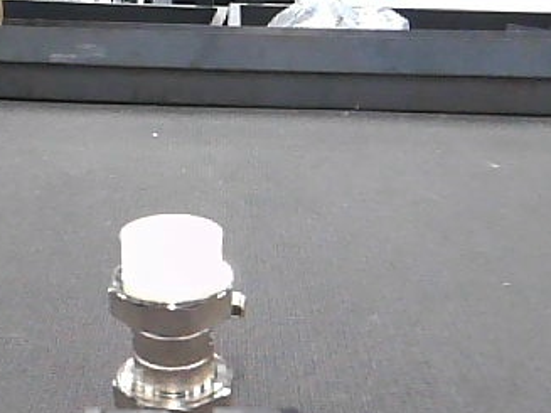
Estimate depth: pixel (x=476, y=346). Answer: The distance between the lens and pixel (x=476, y=346) is 446 millimeters.
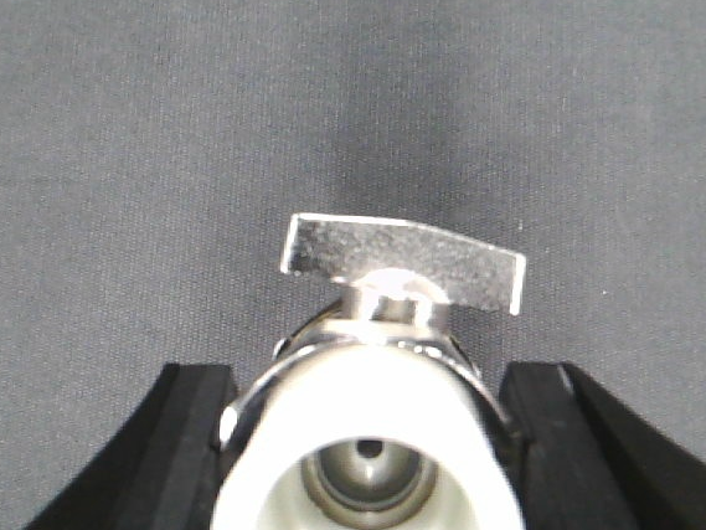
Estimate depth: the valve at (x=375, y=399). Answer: The distance between the lens and the valve at (x=375, y=399) is 92 millimeters.
